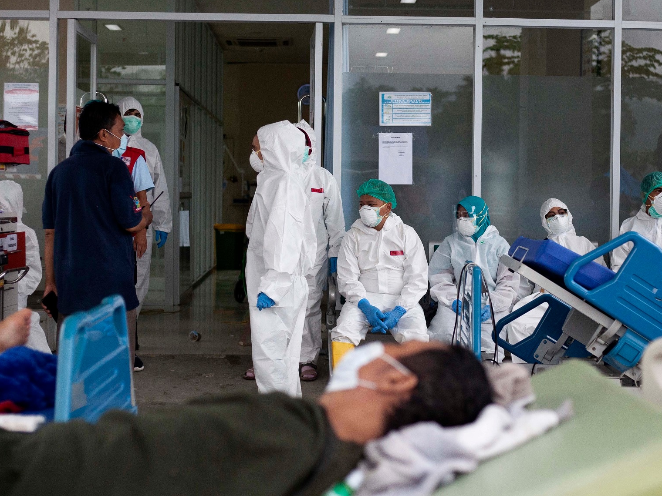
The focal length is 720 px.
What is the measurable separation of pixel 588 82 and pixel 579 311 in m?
2.50

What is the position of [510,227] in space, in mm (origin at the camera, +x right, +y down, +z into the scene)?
(1282, -145, 5074)

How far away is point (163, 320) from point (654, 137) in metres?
4.54

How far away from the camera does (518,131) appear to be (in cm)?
506

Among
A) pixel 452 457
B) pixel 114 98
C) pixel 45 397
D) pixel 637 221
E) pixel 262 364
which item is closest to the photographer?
pixel 452 457

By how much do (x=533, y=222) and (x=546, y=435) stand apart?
3.75m

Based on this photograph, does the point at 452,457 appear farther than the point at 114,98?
No

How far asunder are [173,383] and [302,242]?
1371mm

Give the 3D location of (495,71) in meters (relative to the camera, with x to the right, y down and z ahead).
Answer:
(1.17, -1.26, 5.03)

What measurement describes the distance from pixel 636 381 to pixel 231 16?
11.6 ft

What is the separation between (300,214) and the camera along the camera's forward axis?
3.96 meters

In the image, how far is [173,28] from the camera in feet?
23.4

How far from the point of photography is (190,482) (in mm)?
1387

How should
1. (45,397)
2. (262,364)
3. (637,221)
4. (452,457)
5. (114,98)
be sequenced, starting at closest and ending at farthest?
(452,457) < (45,397) < (262,364) < (637,221) < (114,98)

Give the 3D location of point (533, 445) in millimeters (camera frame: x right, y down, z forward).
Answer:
(419, 409, 1470)

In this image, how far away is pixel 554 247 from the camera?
3.08 metres

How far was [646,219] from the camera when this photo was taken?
4.79 meters

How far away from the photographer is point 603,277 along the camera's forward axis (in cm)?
303

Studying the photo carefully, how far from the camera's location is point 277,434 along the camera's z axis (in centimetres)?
143

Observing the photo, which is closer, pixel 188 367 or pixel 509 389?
pixel 509 389

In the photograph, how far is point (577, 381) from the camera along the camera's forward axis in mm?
1767

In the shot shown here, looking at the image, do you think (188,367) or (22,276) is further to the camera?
(188,367)

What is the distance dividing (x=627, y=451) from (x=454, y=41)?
420cm
